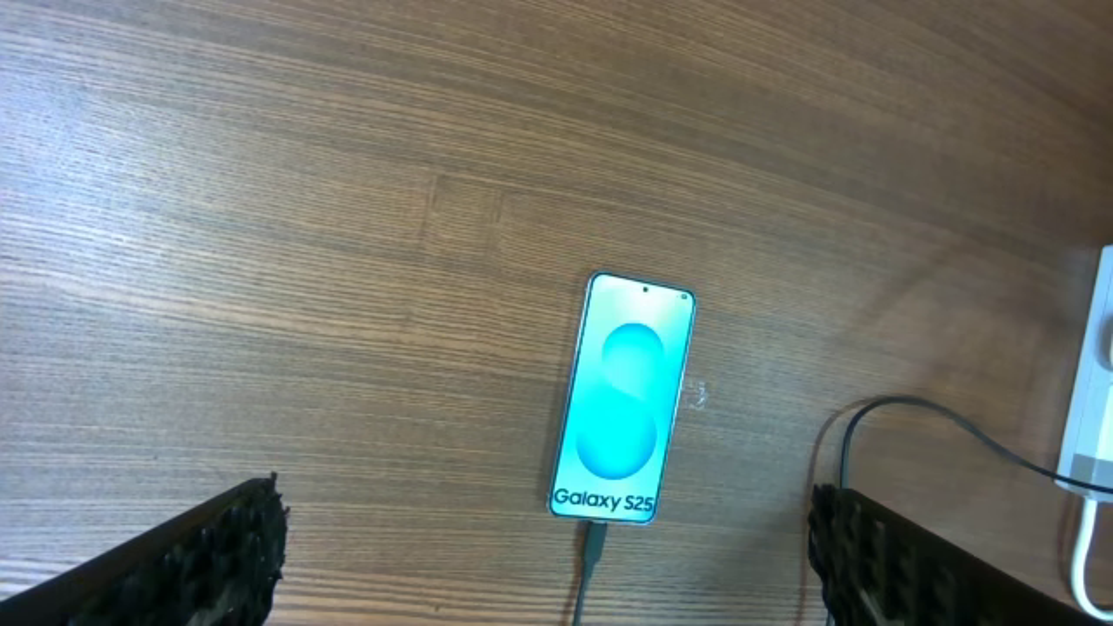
Question: Quick question, how long is the phone? A rough figure will do.
Answer: 0.14m

